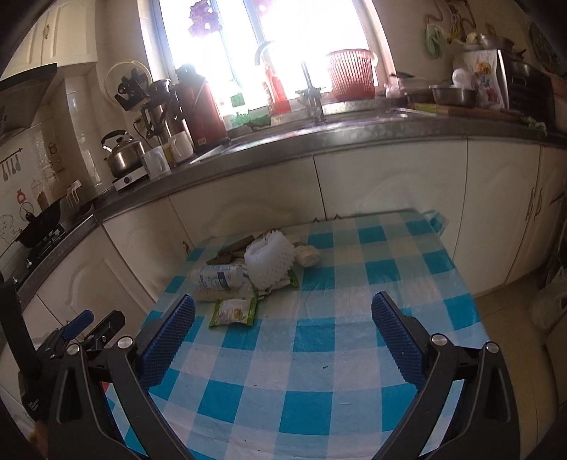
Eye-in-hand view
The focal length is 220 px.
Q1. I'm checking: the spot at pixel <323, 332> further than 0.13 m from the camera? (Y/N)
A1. Y

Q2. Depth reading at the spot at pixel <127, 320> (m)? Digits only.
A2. 0.698

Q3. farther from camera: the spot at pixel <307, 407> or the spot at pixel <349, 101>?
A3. spot at pixel <349, 101>

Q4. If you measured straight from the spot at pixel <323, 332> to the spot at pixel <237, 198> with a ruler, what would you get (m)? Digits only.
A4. 0.380

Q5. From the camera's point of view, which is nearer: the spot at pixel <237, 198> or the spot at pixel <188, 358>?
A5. spot at pixel <188, 358>

